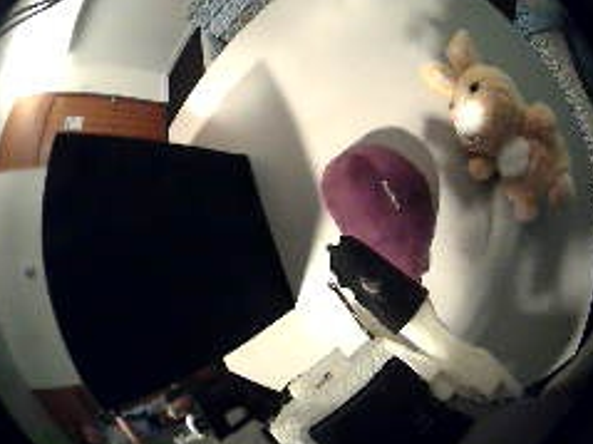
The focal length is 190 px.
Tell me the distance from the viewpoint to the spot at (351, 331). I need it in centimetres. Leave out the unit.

23.2

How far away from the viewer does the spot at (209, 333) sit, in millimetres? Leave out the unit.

165

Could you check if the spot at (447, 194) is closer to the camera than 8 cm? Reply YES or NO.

NO

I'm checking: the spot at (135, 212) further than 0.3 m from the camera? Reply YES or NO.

NO

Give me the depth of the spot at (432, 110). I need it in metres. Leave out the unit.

0.149

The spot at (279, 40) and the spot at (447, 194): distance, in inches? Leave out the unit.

13.8

